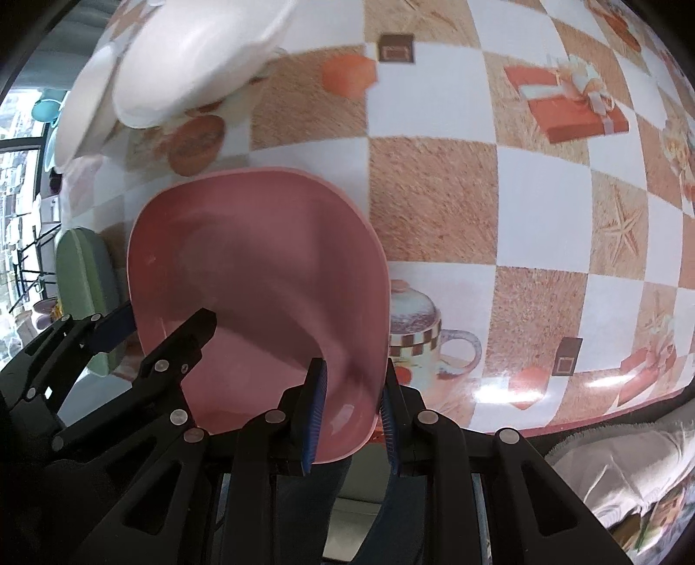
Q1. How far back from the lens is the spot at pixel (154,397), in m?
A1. 0.079 m

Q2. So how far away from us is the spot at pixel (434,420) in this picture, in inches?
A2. 3.0 in

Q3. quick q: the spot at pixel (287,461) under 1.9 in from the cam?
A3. no

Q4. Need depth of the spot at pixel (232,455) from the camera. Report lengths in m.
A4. 0.064 m

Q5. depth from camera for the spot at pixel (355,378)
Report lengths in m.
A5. 0.136 m

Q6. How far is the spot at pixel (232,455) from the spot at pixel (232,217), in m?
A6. 0.116 m

